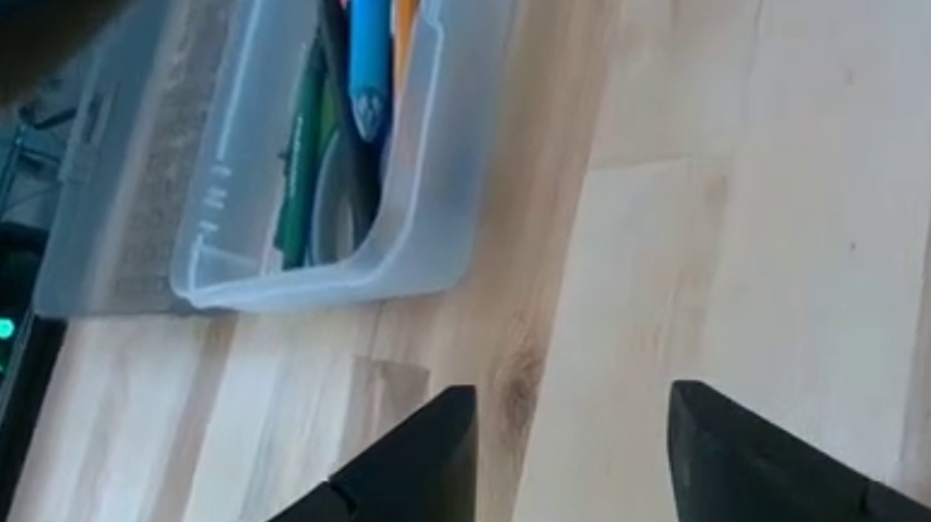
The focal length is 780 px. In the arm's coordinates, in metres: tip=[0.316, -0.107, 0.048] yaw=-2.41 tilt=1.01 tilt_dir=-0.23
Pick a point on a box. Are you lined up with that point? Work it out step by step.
Box: pixel (453, 111)
Going straight down, the gripper lands at: (771, 480)
Error right in the picture ≈ -0.073 m
Error up in the picture ≈ 0.113 m
Picture right, in the arm's axes = (cos(yaw), sin(yaw)) = (cos(-2.41), sin(-2.41)) = (-0.744, -0.668)
Picture up, in the arm's axes = (-sin(yaw), cos(yaw)) = (0.668, -0.744)
Move = error right · picture right + error up · picture up = -0.073 · (-0.744, -0.668) + 0.113 · (0.668, -0.744) = (0.130, -0.035) m
Goal = tip + move = (0.316, -0.107) + (0.130, -0.035) = (0.446, -0.142) m
Distance to move = √(0.130² + (-0.035)²) = 0.135 m
Lined up (within 0.02 m)? 0.135 ≥ 0.02, so no
